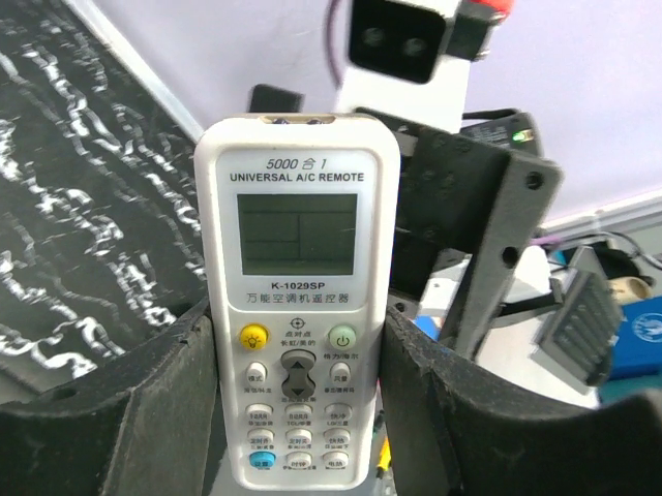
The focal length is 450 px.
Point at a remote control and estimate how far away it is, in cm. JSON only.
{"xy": [296, 173], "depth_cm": 10.6}
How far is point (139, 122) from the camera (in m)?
0.611
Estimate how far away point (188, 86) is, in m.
0.695
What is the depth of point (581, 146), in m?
0.634
